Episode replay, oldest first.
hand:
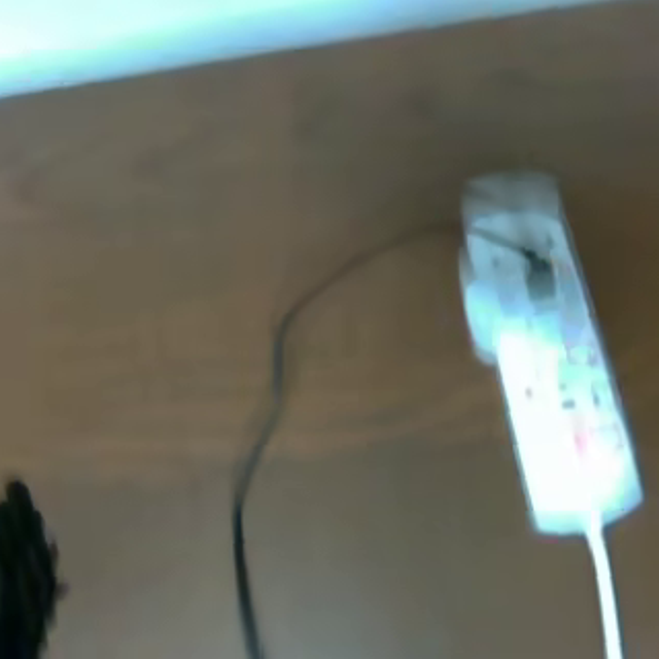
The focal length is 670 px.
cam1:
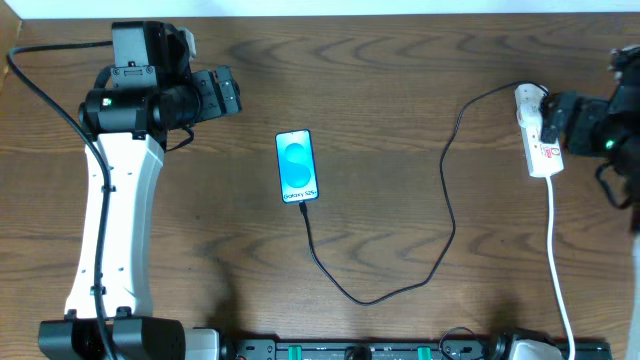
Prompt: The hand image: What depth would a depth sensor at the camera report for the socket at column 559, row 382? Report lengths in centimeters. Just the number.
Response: 40.7

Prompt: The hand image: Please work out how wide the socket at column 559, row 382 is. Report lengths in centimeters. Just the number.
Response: 6.7

